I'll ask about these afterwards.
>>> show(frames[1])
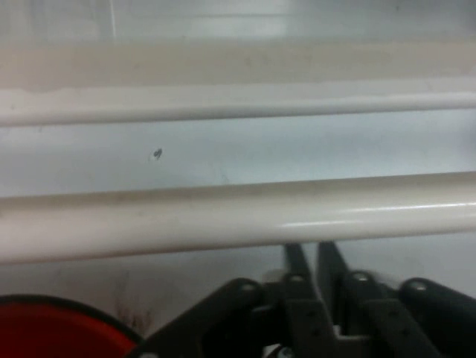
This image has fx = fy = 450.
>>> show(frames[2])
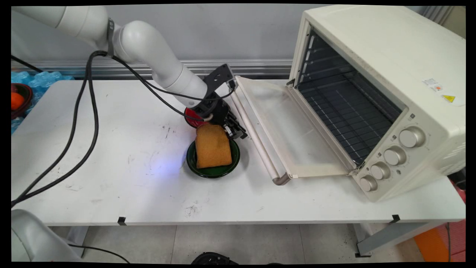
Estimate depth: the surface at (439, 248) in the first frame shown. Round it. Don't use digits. thirty centimetres
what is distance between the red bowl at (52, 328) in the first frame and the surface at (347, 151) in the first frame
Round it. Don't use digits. twenty-one centimetres
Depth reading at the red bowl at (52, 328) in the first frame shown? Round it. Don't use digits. twenty-one centimetres
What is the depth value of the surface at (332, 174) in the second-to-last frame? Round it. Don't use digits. thirty centimetres
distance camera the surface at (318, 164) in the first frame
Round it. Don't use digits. thirty-one centimetres
